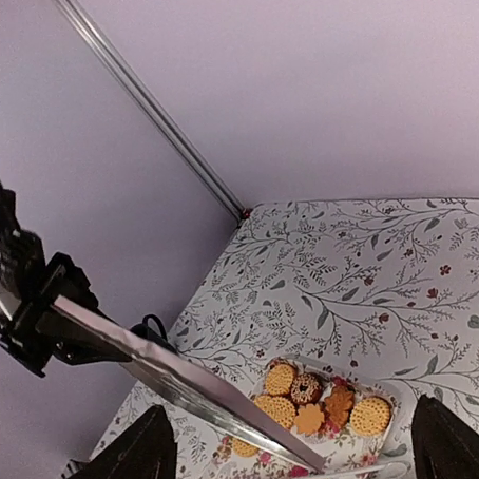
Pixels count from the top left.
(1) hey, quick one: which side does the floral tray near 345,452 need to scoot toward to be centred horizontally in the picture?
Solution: left
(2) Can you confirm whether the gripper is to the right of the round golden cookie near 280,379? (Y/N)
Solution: Y
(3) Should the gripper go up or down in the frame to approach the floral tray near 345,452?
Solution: down
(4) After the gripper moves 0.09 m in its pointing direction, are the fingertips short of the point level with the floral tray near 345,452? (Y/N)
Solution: Y
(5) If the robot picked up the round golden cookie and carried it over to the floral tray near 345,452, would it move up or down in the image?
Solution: down
